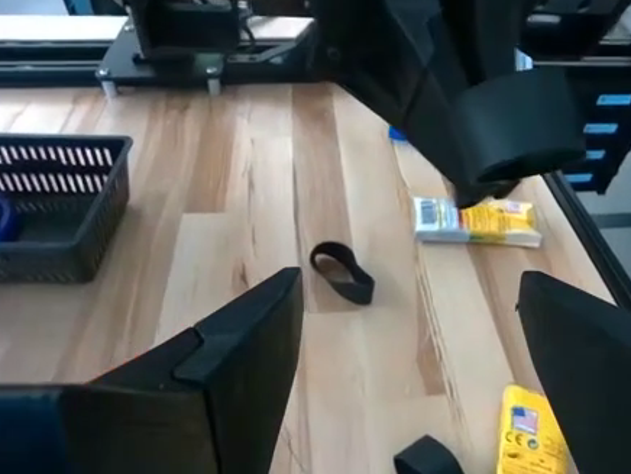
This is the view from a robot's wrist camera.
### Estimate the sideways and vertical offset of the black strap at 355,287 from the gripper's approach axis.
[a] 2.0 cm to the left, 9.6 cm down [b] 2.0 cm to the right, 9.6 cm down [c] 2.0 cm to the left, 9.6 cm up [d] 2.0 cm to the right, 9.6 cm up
a

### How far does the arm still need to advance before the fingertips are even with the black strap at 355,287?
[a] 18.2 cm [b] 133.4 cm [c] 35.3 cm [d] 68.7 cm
a

